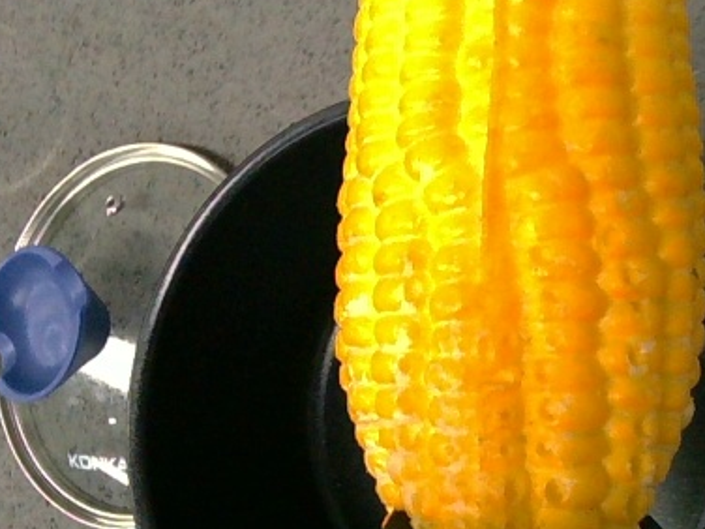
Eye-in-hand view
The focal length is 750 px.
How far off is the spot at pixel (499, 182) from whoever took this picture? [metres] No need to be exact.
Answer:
0.08 metres
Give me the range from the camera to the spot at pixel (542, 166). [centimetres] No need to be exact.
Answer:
8 centimetres
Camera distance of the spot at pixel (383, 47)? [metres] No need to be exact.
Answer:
0.09 metres
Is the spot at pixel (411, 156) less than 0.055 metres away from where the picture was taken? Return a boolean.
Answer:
False
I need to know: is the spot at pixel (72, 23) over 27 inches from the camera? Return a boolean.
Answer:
False
